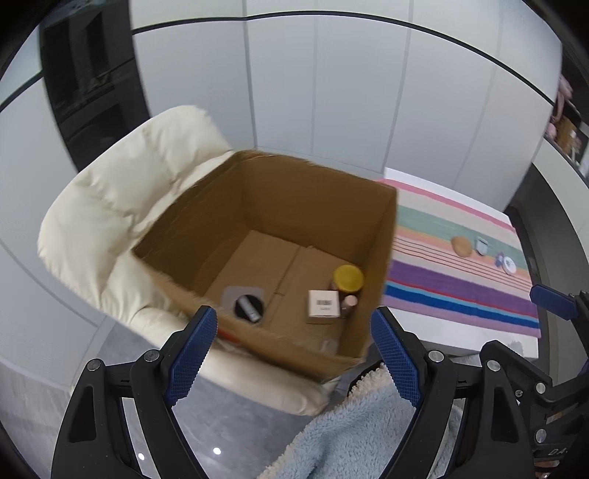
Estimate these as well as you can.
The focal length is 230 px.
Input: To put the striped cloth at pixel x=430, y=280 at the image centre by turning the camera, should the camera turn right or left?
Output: right
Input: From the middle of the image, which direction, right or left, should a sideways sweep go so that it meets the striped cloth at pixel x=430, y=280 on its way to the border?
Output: right
